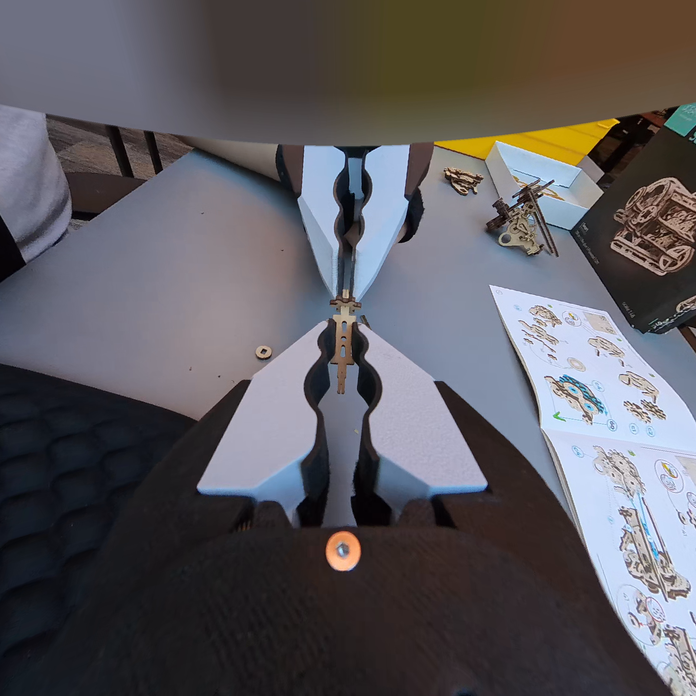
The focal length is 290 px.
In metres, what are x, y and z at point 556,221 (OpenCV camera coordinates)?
(0.298, -0.181, 0.418)

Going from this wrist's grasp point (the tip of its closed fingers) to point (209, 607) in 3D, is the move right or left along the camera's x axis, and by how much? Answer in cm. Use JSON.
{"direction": "left", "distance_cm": 1.9}

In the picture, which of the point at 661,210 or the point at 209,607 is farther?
the point at 661,210

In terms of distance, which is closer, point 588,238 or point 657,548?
point 657,548

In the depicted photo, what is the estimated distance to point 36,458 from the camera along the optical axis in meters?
0.12

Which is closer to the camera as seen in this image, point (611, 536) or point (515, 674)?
point (515, 674)

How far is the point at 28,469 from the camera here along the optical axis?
0.12 m

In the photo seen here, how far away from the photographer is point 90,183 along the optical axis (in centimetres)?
41.4

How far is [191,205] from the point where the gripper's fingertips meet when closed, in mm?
215

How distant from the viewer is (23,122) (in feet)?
0.59

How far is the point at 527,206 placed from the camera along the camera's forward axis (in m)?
0.33

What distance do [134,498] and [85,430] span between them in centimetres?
9.4

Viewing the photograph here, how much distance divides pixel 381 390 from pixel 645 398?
272mm

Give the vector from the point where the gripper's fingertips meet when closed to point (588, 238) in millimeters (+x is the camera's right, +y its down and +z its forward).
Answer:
(322, -133, 236)

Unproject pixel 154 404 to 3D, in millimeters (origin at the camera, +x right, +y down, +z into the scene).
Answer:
(-105, 31, 158)

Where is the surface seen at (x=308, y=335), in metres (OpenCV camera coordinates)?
(-0.016, -0.005, 0.117)

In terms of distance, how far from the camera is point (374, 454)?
0.234 ft

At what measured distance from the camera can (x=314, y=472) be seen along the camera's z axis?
0.07 m

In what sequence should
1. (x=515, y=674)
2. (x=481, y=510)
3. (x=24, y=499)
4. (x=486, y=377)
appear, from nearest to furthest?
(x=515, y=674) < (x=481, y=510) < (x=24, y=499) < (x=486, y=377)

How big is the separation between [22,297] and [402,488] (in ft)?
0.80

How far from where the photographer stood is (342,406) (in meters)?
0.18

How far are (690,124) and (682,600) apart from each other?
41.9cm

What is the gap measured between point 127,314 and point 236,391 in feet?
0.48

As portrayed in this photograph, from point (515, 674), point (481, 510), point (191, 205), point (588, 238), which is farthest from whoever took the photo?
point (588, 238)

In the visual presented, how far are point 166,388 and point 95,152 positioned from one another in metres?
2.01

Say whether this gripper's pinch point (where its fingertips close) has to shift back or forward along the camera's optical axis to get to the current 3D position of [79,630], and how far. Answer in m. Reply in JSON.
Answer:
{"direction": "back", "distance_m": 0.108}

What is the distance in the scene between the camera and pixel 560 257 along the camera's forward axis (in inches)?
14.66
